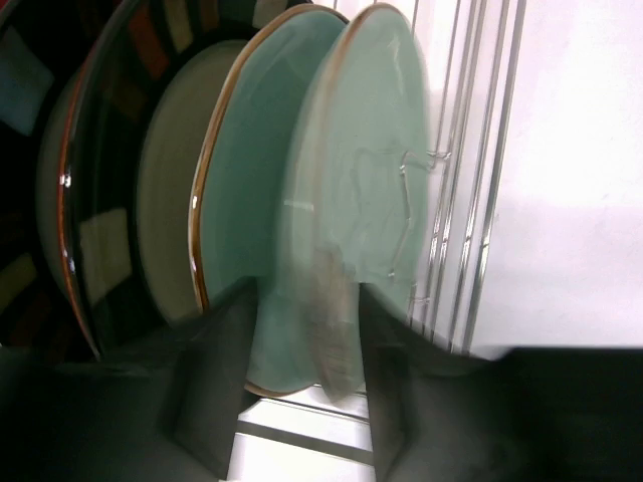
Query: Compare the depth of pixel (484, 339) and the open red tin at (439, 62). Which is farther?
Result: I don't see any open red tin in this image.
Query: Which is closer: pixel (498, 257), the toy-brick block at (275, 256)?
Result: The camera can't see the toy-brick block from here.
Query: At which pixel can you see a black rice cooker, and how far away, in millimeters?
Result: There isn't a black rice cooker in this view.
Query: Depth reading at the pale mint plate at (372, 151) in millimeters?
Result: The camera is 201 millimetres from the pale mint plate at (372, 151).
